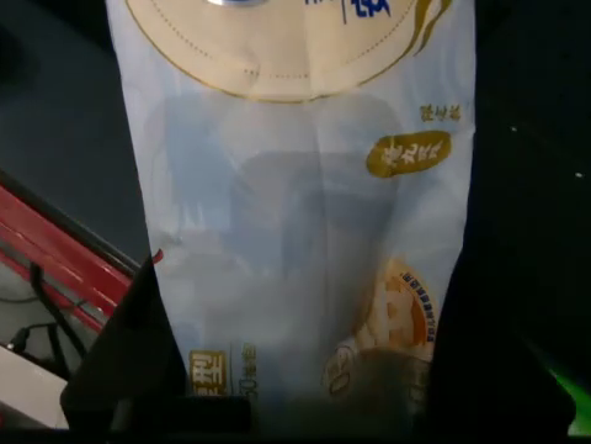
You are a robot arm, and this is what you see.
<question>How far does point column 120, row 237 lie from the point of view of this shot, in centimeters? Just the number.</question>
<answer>29.1</answer>
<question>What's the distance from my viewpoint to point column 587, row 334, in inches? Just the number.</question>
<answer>15.5</answer>
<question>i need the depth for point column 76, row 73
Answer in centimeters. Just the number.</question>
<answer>33.1</answer>
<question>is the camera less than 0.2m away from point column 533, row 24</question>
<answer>No.</answer>
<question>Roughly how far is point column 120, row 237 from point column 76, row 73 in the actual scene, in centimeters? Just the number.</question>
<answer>15.6</answer>
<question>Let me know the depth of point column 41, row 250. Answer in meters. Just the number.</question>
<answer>0.299</answer>
